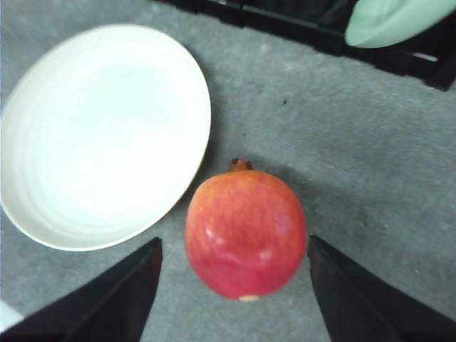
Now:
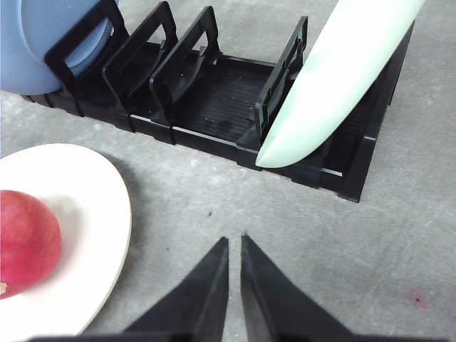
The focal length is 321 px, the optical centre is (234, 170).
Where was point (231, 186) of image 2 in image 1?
[307, 73]
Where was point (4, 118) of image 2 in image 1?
[53, 1]
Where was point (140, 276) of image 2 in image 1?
[219, 159]
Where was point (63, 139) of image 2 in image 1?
[121, 22]
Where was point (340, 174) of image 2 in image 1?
[435, 60]
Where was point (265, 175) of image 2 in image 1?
[344, 61]
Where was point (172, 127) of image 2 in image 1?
[241, 7]
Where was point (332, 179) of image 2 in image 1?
[422, 65]
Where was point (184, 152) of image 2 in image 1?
[254, 37]
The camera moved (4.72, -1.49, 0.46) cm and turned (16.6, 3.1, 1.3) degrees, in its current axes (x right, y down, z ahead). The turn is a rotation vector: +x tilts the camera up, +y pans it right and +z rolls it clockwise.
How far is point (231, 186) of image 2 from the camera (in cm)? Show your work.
Match in image 1: (307, 73)
Lens distortion: small
Corrected for the turn = (307, 73) rotated by (-16.6, -3.1, -1.3) degrees = (285, 168)
Shift in x = 285 - 231 = 54 px
Pixels from centre = 285 - 234 = 51 px
Depth = (focal length * move right - pixels from centre * move ahead) / shift = (321 * 4.72 - 51 * 0.46) / 54 = (1515.12 - 23.46) / 54 = 1491.66 / 54 = 27.6 cm
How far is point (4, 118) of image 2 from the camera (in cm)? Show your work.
Match in image 1: (53, 1)
Lens distortion: small
Corrected for the turn = (53, 1) rotated by (-16.6, -3.1, -1.3) degrees = (46, 107)
Shift in x = 46 - 4 = 42 px
Pixels from centre = 46 - 234 = -188 px
Depth = (focal length * move right - pixels from centre * move ahead) / shift = (321 * 4.72 - (-188) * 0.46) / 42 = (1515.12 - (-86.48)) / 42 = 1601.6 / 42 = 38.1 cm
